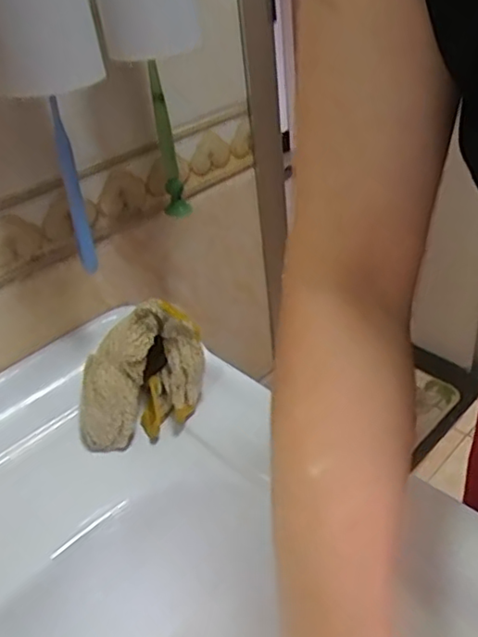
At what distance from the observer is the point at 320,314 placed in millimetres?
304

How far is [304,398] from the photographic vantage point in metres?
0.30

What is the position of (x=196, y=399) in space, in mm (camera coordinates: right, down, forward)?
(-34, 66, 508)

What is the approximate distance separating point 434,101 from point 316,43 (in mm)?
59

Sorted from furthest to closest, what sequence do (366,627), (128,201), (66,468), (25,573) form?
(128,201) → (66,468) → (25,573) → (366,627)

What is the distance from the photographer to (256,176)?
673mm

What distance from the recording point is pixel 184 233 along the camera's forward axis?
0.63 meters

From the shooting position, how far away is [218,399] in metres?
0.51

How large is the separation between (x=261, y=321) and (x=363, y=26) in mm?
531

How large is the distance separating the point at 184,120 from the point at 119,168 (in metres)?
0.08

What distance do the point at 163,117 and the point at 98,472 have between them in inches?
11.54

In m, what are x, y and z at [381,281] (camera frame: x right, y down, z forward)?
(0.071, -0.018, 0.305)

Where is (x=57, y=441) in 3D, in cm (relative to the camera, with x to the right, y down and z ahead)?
(-14.9, 10.0, 51.8)

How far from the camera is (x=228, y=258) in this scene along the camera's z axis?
0.68 metres

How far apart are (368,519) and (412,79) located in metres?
0.19

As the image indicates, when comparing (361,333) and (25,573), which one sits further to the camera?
(25,573)

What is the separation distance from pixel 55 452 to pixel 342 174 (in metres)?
0.35

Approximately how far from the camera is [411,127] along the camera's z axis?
263mm

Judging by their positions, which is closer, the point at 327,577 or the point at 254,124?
the point at 327,577

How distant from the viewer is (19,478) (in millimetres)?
487

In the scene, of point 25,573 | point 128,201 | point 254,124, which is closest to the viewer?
point 25,573

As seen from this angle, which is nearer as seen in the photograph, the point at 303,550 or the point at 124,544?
the point at 303,550

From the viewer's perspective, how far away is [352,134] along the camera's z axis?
26.8 cm
